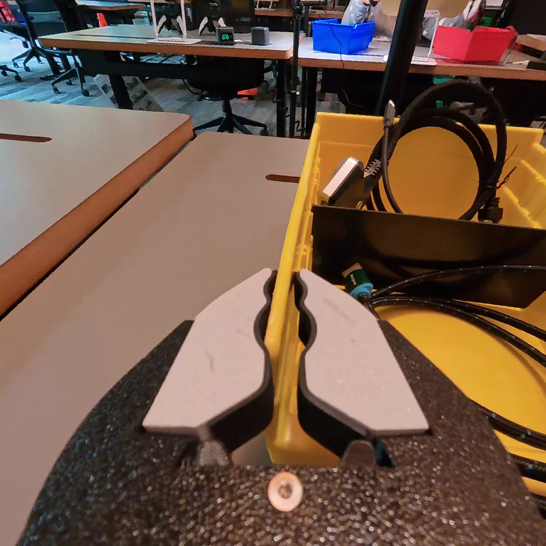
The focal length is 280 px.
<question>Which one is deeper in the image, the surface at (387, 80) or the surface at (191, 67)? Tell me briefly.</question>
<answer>Probably the surface at (191, 67).</answer>
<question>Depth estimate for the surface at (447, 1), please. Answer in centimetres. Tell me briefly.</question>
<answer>120.2 cm.</answer>
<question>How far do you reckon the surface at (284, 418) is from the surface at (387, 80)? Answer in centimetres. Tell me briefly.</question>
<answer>Somewhere around 75.6 cm.</answer>
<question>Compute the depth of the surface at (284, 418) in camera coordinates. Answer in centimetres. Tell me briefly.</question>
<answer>Estimated at 11.2 cm.</answer>
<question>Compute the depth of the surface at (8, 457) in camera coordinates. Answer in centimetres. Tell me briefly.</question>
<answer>It's about 15.8 cm away.</answer>
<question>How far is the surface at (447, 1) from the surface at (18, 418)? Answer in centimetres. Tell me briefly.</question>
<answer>The distance is about 177.7 cm.</answer>
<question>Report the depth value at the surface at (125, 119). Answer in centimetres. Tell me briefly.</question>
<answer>I'd say 52.6 cm.</answer>
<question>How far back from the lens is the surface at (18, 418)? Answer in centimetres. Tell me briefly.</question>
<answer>I'd estimate 17.5 cm.</answer>
